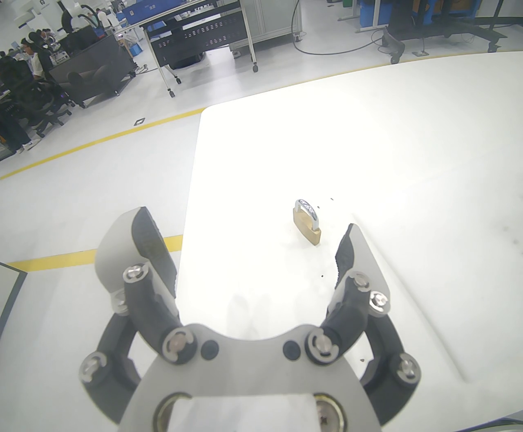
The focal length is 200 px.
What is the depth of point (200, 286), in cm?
23.6
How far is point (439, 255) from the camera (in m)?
0.20
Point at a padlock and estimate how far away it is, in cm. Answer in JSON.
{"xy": [306, 223], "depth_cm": 22.1}
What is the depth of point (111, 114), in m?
2.32
